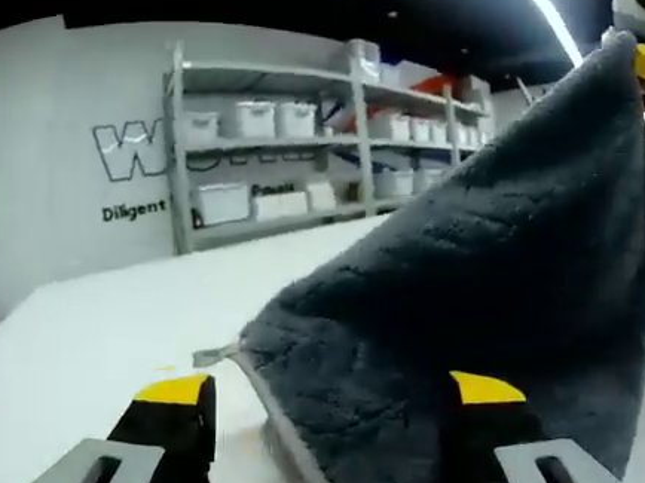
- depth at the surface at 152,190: 2.24 metres
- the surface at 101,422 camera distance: 0.16 metres
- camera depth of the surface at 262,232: 2.69 metres
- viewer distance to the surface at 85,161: 1.86 metres
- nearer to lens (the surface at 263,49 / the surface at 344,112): the surface at 263,49
